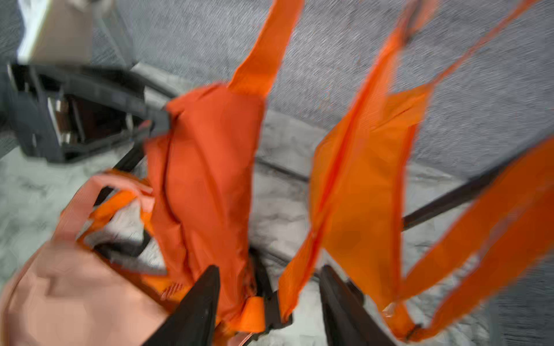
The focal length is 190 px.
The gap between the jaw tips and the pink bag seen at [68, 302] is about 35.0 cm.
